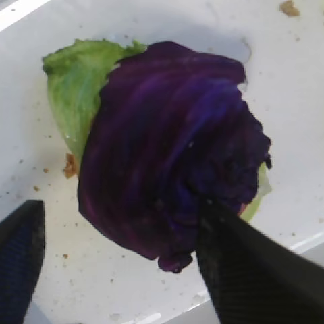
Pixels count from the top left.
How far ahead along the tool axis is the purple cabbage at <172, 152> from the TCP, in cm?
1.6 centimetres
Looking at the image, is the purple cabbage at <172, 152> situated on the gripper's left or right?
right
